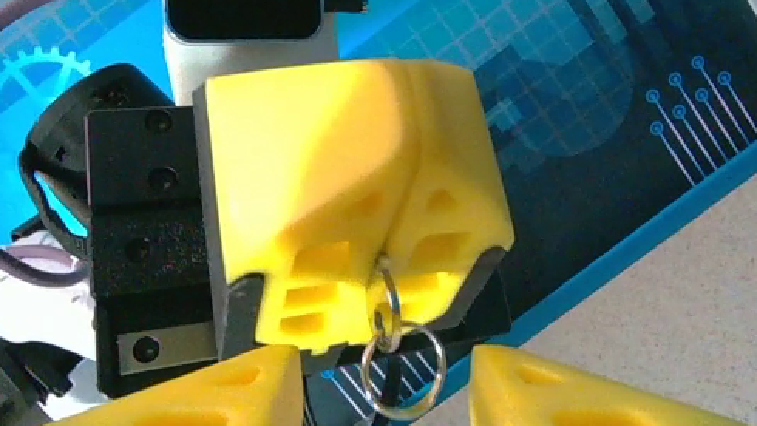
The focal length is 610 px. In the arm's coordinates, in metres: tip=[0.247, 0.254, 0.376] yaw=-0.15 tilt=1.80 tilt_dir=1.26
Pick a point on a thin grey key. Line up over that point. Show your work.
Thin grey key: at (391, 317)
Spot straight below the gripper: (385, 374)
Error right in the image: about 0.002 m
Error up in the image: about 0.016 m
Image right, in the arm's axes = (cos(yaw), sin(yaw)) = (cos(-0.15), sin(-0.15)) = (0.989, -0.149)
Image up, in the arm's axes = (-sin(yaw), cos(yaw)) = (0.149, 0.989)
Move = error right * image right + error up * image up = 0.002 * (0.989, -0.149) + 0.016 * (0.149, 0.989) = (0.004, 0.016) m
Goal = tip + move = (0.247, 0.254) + (0.004, 0.016) = (0.251, 0.270) m
Length of the move = sqrt(0.004^2 + 0.016^2) = 0.016 m
Already lined up (within 0.02 m)? 0.016 < 0.02, so yes
